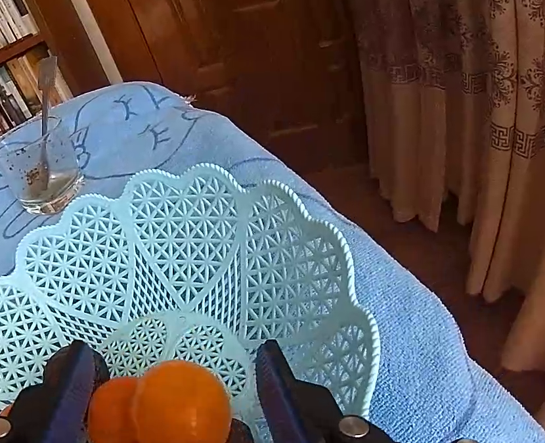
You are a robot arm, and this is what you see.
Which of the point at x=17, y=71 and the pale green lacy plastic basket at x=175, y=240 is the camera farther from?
the point at x=17, y=71

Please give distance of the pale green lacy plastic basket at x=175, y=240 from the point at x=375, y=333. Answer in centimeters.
13.3 cm

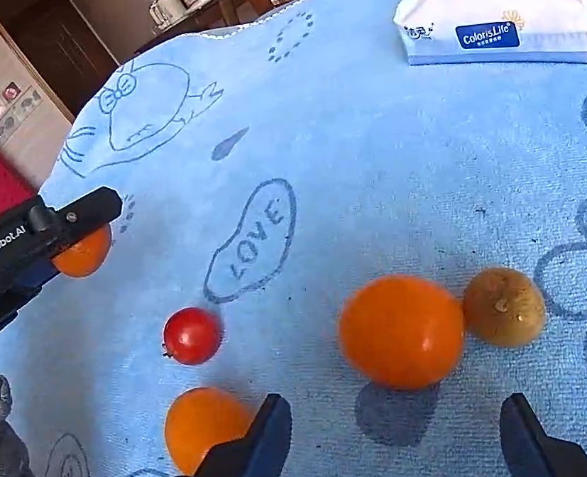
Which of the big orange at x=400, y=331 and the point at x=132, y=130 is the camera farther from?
the point at x=132, y=130

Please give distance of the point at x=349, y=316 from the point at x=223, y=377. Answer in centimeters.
8.3 cm

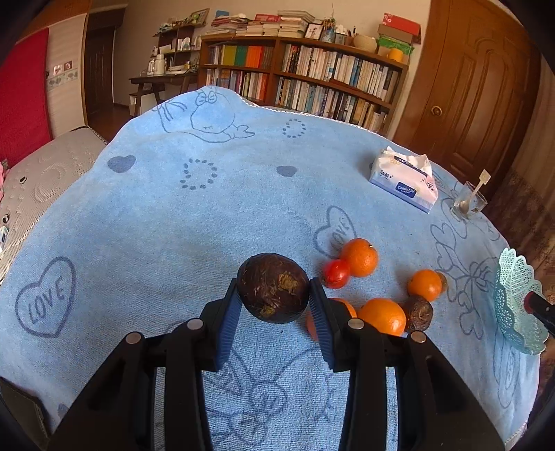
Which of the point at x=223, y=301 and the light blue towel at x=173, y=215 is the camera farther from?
the light blue towel at x=173, y=215

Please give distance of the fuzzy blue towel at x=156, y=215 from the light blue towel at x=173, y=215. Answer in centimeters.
1.9 cm

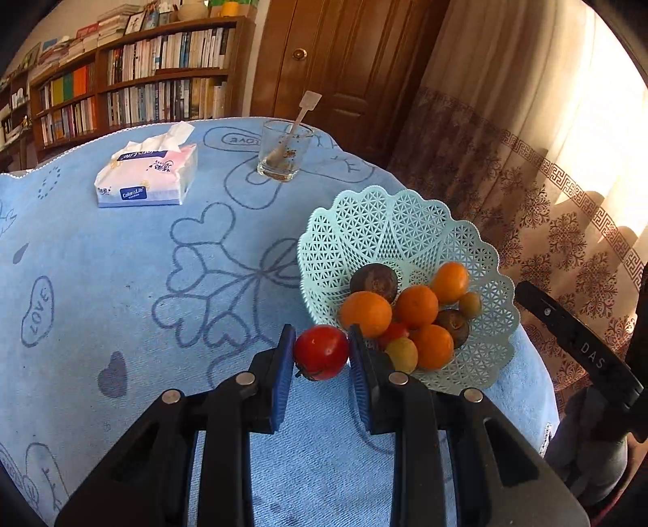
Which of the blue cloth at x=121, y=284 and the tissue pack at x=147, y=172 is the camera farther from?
the tissue pack

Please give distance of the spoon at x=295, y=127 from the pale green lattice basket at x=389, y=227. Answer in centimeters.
21.1 cm

